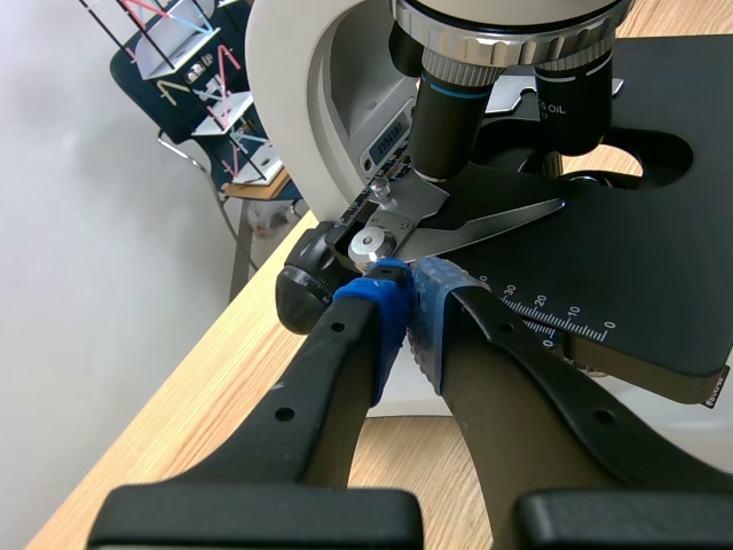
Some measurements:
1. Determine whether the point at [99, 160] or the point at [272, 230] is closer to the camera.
the point at [99, 160]
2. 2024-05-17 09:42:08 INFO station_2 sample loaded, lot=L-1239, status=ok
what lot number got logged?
L-1239
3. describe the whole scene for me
A gripper with blue-covered fingertips is reaching toward the stage of a microscope on a light wood table. Objective lenses hang above the black stage, which has printed scales on it. Behind the table there's a pale floor and a dark chair with a colourful rod structure on it.
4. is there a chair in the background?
Yes, there's a dark chair at the upper left.
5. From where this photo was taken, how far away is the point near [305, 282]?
around 23.6 centimetres
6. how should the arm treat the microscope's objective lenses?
Keep the gripper clear of the lens tips so they don't get scratched or knocked.
